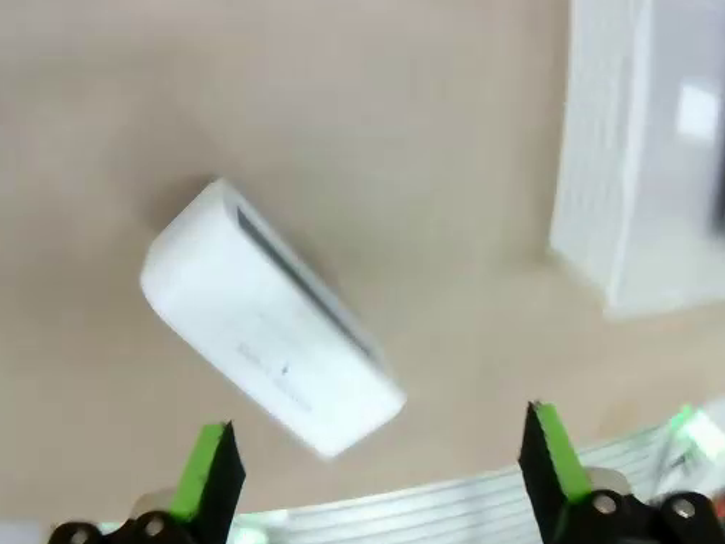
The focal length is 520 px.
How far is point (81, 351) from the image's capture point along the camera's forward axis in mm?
262

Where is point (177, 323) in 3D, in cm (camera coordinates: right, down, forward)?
(-7.4, 2.1, 19.9)

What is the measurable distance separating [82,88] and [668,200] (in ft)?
1.280

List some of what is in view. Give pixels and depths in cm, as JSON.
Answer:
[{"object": "box", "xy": [272, 323], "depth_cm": 21.0}, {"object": "basket", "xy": [599, 136], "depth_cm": 26.6}]

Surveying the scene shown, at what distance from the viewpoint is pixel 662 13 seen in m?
0.290

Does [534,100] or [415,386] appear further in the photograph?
[415,386]

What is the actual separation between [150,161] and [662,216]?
350 millimetres

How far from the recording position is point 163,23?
21.7 centimetres

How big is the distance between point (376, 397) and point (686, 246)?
300 mm

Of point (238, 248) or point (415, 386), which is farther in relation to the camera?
point (415, 386)

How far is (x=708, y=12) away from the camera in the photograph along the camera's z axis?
30.0cm

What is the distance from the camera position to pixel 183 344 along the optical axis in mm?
280

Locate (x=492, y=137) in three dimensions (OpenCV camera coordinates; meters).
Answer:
(0.076, -0.077, 0.289)

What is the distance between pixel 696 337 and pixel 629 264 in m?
0.151

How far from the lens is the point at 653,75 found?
304mm

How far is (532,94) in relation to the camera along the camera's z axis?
28.6cm

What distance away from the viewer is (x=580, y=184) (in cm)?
29.0

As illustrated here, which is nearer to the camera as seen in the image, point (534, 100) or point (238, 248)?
point (238, 248)
